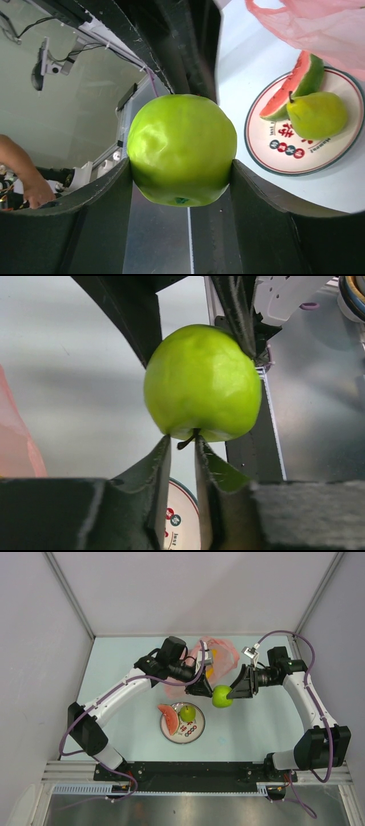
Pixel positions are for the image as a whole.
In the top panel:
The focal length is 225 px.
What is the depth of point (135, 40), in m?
0.15
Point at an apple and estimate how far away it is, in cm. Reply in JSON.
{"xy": [181, 149], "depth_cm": 12.0}
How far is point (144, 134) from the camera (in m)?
0.13
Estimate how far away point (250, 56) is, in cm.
54.9
